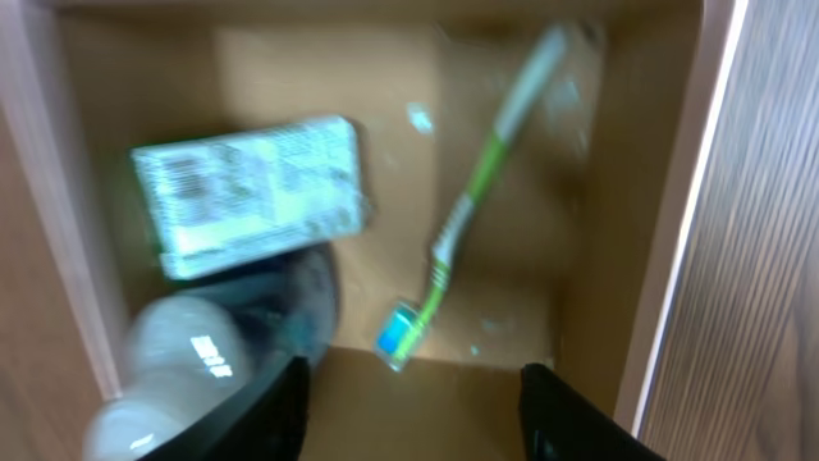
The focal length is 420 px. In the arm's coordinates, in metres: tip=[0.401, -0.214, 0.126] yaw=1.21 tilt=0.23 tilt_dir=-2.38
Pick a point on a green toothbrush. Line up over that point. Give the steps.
Green toothbrush: pixel (399, 339)
Where the gripper would land: (462, 212)
Error right in the picture ≈ -0.032 m
Error up in the picture ≈ -0.079 m
Picture right, in the arm's axes = (cos(yaw), sin(yaw)) = (cos(1.21), sin(1.21)) = (0.353, 0.936)
Picture up, in the arm's axes = (-sin(yaw), cos(yaw)) = (-0.936, 0.353)
Move = error right × picture right + error up × picture up = -0.032 × (0.353, 0.936) + (-0.079) × (-0.936, 0.353) = (0.063, -0.058) m
Goal = tip + move = (0.401, -0.214) + (0.063, -0.058) = (0.464, -0.272) m
Length of the move = √(0.063² + (-0.058)²) = 0.086 m
Already lined up (within 0.02 m)? 0.086 ≥ 0.02, so no
